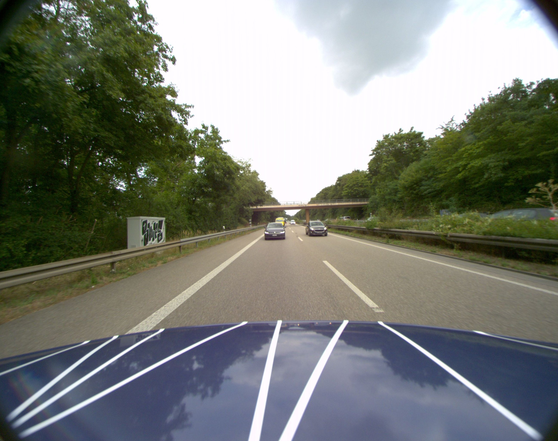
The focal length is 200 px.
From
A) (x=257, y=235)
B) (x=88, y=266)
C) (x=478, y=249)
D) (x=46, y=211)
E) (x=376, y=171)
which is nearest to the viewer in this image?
(x=88, y=266)

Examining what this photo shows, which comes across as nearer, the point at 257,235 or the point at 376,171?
the point at 257,235

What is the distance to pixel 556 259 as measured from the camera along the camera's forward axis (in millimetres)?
5179

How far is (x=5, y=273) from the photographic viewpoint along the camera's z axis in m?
5.92

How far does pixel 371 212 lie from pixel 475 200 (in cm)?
2391

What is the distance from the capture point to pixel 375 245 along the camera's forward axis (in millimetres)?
11873

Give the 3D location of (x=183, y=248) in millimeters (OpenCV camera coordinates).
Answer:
(-5717, 1524, 11581)

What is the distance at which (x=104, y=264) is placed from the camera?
18.5 ft

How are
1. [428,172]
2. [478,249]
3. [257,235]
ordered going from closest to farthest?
1. [478,249]
2. [257,235]
3. [428,172]

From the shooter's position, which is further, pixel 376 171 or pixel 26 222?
pixel 376 171

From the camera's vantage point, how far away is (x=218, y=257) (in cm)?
941

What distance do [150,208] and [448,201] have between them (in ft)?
113

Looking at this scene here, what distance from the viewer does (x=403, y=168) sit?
47.0 metres

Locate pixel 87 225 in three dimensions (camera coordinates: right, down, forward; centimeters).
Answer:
(-948, 13, 963)

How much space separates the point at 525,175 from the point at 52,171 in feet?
107

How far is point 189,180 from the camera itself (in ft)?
55.5

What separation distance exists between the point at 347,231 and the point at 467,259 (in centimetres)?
1394

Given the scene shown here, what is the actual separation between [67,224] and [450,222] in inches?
608

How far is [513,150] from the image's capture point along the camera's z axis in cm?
2117

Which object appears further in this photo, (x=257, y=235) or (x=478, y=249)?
(x=257, y=235)

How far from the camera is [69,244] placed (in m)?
7.28

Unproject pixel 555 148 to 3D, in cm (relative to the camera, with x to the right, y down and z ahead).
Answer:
(2318, -625, 1650)

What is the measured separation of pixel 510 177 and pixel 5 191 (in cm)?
3345
